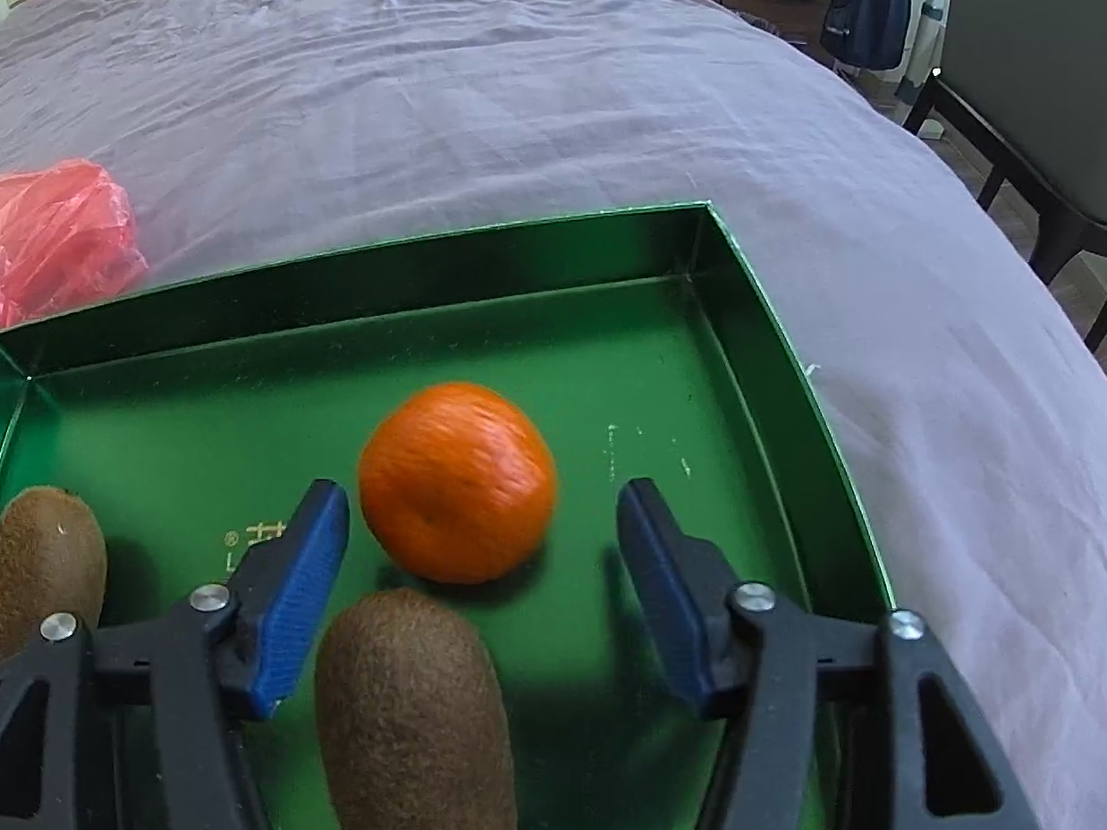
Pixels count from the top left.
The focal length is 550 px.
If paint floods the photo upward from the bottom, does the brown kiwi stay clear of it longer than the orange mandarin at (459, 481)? No.
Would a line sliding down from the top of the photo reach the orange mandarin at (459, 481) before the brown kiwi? Yes.
